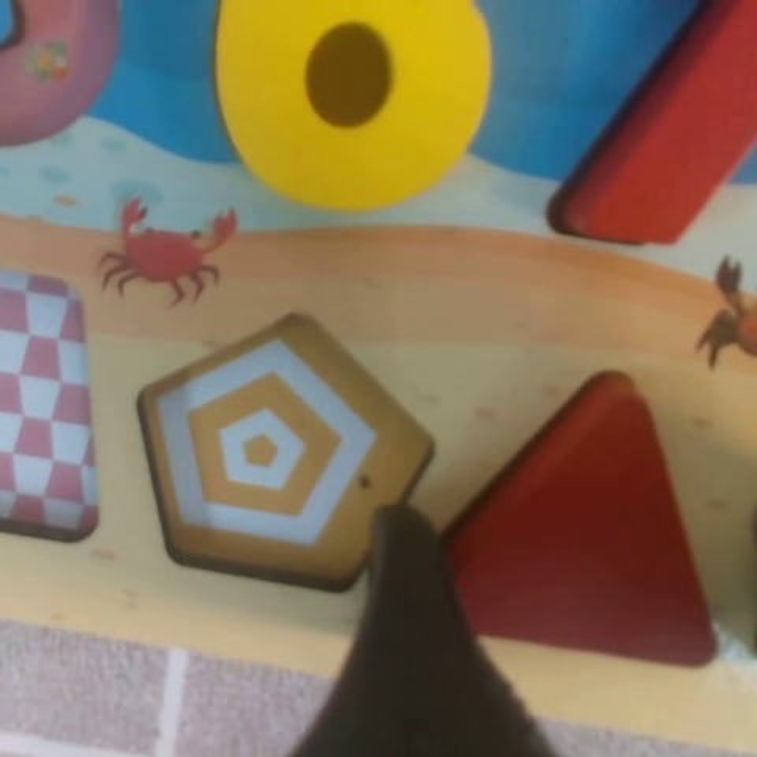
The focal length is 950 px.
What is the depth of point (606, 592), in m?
0.120
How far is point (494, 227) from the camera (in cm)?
11.1
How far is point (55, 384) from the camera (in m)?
0.123
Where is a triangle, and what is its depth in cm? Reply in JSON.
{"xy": [573, 559], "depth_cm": 11.9}
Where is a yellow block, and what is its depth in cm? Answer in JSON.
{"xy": [355, 98], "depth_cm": 10.8}
